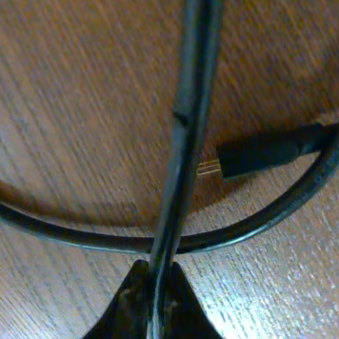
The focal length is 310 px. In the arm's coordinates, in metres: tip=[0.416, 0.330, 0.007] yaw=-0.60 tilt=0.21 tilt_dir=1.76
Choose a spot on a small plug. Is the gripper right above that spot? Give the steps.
Small plug: at (257, 156)
Spot straight below the gripper: (165, 252)
Gap right in the image ≈ 0.026 m
Gap up in the image ≈ 0.037 m
Image right, in the arm's axes = (cos(yaw), sin(yaw)) = (cos(-0.60), sin(-0.60)) = (0.825, -0.565)
Image up, in the arm's axes = (-sin(yaw), cos(yaw)) = (0.565, 0.825)
Move = gap right * image right + gap up * image up = 0.026 * (0.825, -0.565) + 0.037 * (0.565, 0.825) = (0.042, 0.016) m
Goal = tip + move = (0.416, 0.330) + (0.042, 0.016) = (0.458, 0.346) m
Length of the move = sqrt(0.042^2 + 0.016^2) = 0.045 m
Lined up (within 0.02 m)? 0.045 >= 0.02, so no
